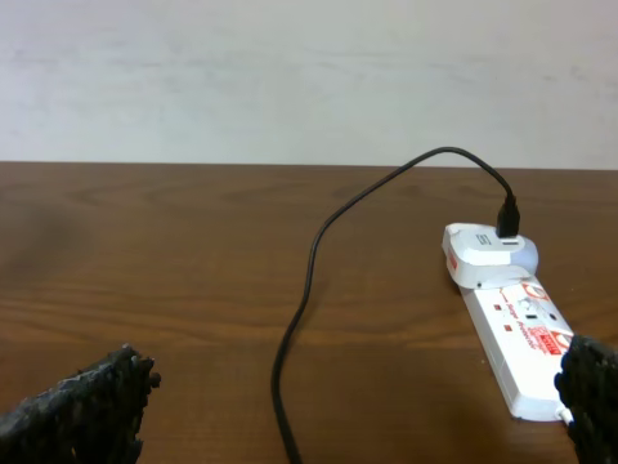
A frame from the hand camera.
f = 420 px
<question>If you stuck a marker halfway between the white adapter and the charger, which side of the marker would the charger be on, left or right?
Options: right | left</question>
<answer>left</answer>
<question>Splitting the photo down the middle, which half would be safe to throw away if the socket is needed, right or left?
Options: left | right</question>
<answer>left</answer>
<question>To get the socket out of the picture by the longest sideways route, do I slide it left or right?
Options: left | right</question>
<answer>left</answer>
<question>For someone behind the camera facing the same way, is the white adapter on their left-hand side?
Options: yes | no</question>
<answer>no</answer>
